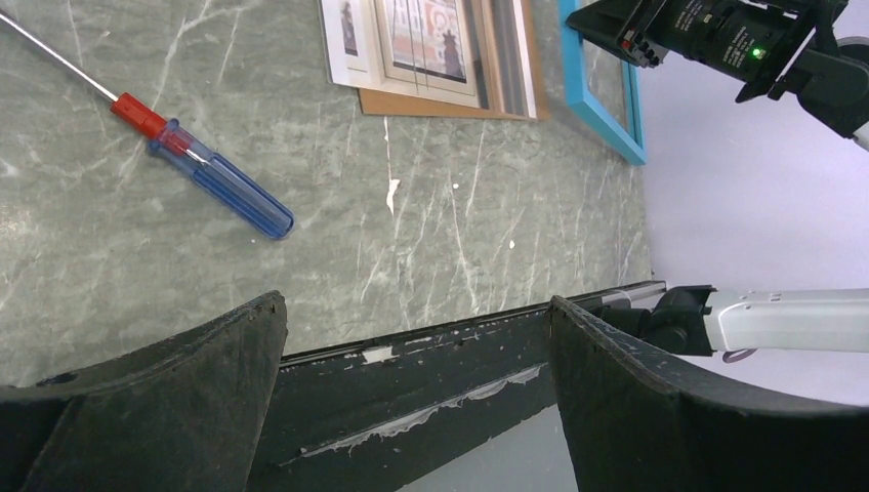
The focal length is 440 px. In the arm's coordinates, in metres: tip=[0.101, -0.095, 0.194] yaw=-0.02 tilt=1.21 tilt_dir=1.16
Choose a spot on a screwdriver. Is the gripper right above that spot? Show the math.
Screwdriver: at (173, 144)
Going straight down, the gripper lands at: (212, 305)
Error right in the image ≈ -0.036 m
Error up in the image ≈ 0.091 m
Image right, in the arm's axes = (cos(yaw), sin(yaw)) = (cos(-0.02), sin(-0.02)) = (1.000, -0.020)
Image up, in the arm's axes = (-sin(yaw), cos(yaw)) = (0.020, 1.000)
Move = error right × image right + error up × image up = -0.036 × (1.000, -0.020) + 0.091 × (0.020, 1.000) = (-0.034, 0.092) m
New position = tip + move = (0.101, -0.095) + (-0.034, 0.092) = (0.067, -0.003) m
Length of the move = √((-0.034)² + 0.092²) = 0.098 m
Lined up (within 0.02 m)? 0.098 ≥ 0.02, so no
